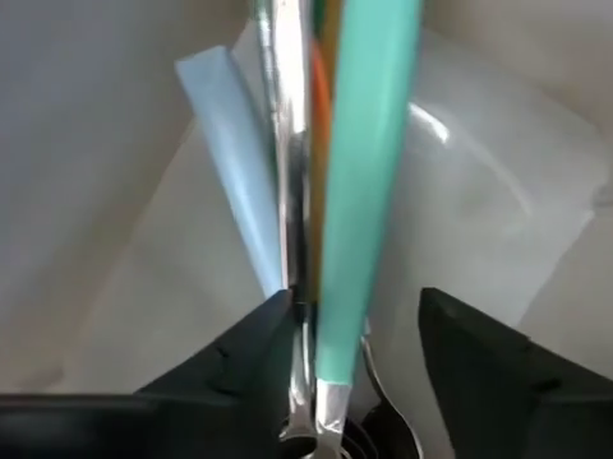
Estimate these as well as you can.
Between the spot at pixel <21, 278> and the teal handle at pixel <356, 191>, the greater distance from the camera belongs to the spot at pixel <21, 278>.
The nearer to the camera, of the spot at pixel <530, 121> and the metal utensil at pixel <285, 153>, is the metal utensil at pixel <285, 153>.
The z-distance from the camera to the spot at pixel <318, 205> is 9.5 centimetres.
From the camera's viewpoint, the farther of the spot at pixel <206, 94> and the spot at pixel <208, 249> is the spot at pixel <208, 249>.
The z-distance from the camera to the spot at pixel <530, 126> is 12.6 centimetres.
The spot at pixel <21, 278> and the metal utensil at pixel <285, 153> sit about 8.1 centimetres from each other.
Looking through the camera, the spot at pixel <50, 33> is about 9.0 centimetres away.
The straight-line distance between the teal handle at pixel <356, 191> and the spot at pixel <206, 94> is 4.9 centimetres.
